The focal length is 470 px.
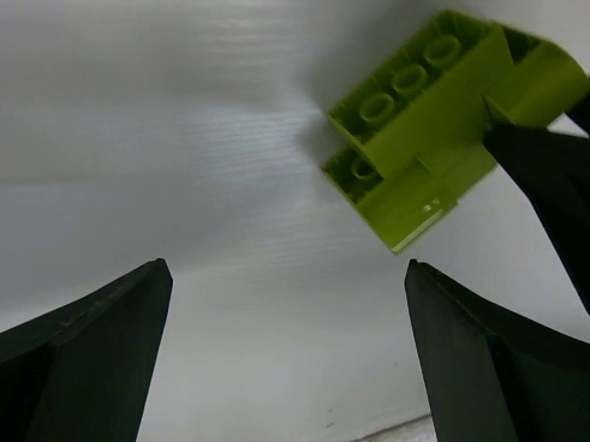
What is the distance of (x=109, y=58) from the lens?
149 millimetres

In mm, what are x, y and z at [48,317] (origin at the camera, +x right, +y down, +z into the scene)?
(-52, 20, 100)

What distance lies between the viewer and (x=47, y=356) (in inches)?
3.24

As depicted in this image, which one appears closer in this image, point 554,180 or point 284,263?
point 554,180

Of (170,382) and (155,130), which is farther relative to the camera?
(170,382)

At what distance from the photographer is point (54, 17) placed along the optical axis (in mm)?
138

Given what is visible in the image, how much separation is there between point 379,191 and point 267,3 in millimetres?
77

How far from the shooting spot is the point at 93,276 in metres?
0.19

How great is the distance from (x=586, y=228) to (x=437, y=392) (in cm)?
8.1

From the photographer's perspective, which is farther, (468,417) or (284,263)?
(284,263)

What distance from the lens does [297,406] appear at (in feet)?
0.96

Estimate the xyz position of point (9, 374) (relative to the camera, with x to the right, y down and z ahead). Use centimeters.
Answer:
(-4.3, 2.3, 7.2)

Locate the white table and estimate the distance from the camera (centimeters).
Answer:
[99,103], 15.5 centimeters

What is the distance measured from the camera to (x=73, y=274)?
0.19 m

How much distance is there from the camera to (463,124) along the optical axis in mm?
174

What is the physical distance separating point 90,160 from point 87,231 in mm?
29

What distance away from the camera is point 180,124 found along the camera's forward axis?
0.17 metres

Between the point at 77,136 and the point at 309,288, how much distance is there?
5.11 inches
